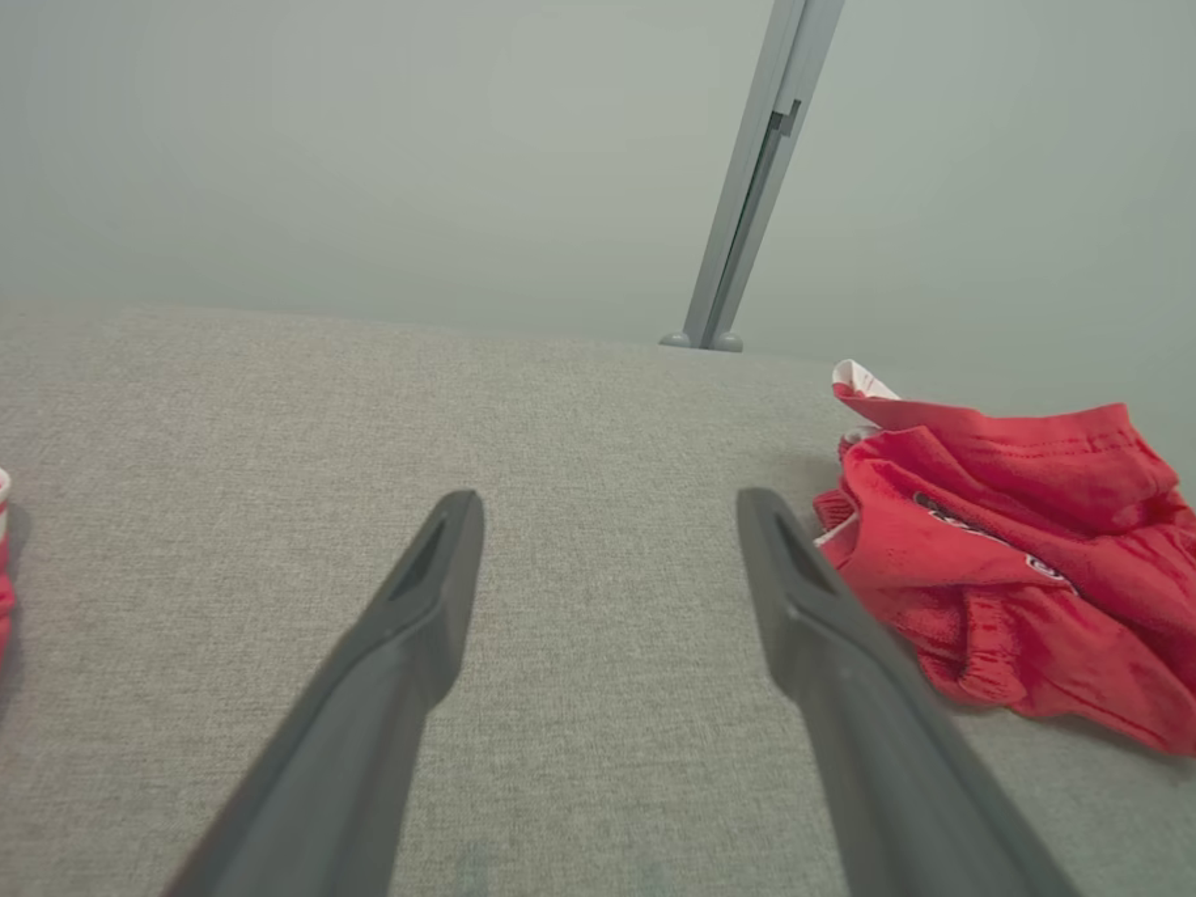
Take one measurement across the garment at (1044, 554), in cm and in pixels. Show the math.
Actual size ≈ 12.4 cm
Opposite edges: (1020, 712), (1067, 415)
Apparent size = √((1067 - 1020)² + (712 - 415)²) = 301 px
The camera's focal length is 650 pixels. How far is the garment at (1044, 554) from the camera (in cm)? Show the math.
Distance from the camera = focal length · actual size / apparent size = 650 · 12.4 / 301 = 26.8 cm
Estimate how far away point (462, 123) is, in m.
0.582
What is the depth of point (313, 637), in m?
0.211
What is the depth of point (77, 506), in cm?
23.5
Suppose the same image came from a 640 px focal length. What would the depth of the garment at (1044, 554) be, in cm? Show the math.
Distance from the camera = focal length · actual size / apparent size = 640 · 12.4 / 301 = 26.4 cm
